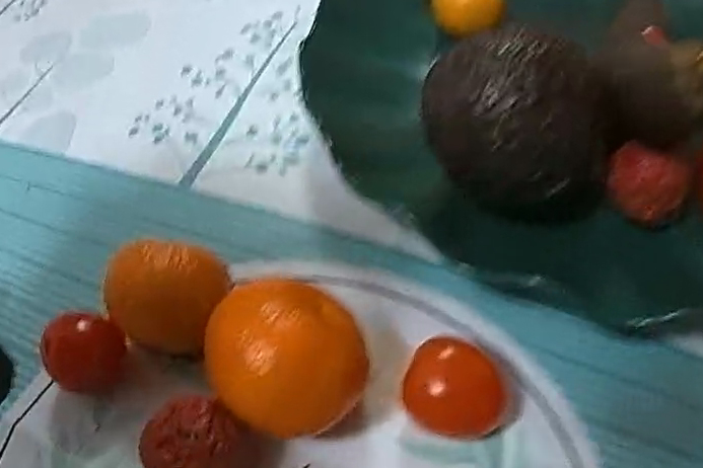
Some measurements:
Prompt: With y measured upward from the image's bottom edge, is the y of the large orange located at [287, 360] greater than the y of the avocado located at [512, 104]?
Response: no

Prompt: From the camera's view, does putting your hand on the left side of the avocado and pushing move the avocado toward the large orange located at [287, 360]?
Response: no

Prompt: If some code reports x(the large orange located at [287, 360]) < x(the avocado) for this photo, which way across the image, right or left, does its x-axis run?
Response: right

